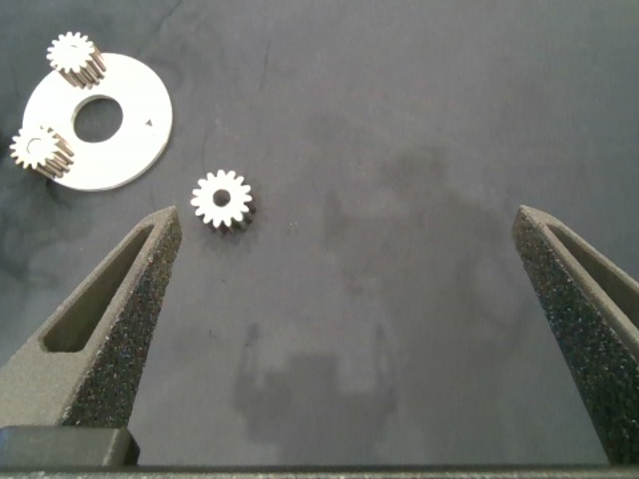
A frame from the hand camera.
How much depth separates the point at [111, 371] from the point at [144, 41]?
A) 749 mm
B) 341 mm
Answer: B
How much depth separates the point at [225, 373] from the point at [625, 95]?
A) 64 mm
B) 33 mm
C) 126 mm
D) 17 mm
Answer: A
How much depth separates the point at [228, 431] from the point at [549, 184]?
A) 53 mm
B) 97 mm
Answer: A
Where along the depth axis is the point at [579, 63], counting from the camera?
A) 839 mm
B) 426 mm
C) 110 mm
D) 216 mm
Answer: B
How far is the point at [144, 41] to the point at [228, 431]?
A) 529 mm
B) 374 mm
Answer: B
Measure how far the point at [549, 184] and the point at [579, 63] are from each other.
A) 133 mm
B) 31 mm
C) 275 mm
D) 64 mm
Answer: A
